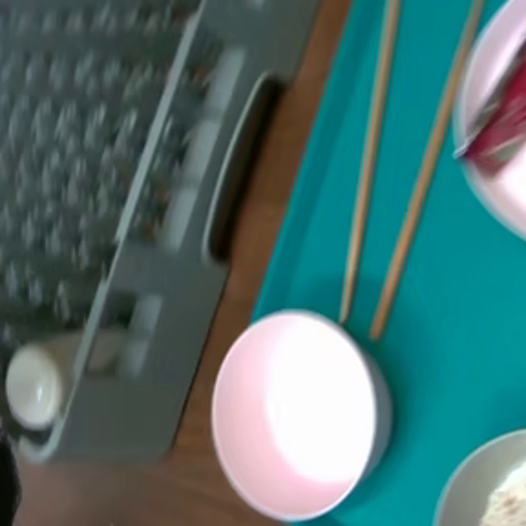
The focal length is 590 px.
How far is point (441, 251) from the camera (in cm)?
36.5
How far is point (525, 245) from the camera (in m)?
0.337
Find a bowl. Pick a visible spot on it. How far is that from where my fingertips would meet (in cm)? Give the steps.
Where the fingertips would meet: at (283, 463), depth ≈ 9.5 cm
Bowl: at (300, 391), depth ≈ 38.3 cm
Forward = object depth - fingertip depth = 38.3 - 9.5 = 28.8 cm
Right of the fingertips ≈ 1.0 cm
Down from the fingertips ≈ 5.9 cm
Total distance = sqrt(forward^2 + right^2 + down^2) = sqrt(28.8^2 + 1.0^2 + 5.9^2) = 29.4 cm
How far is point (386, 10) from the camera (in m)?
0.424
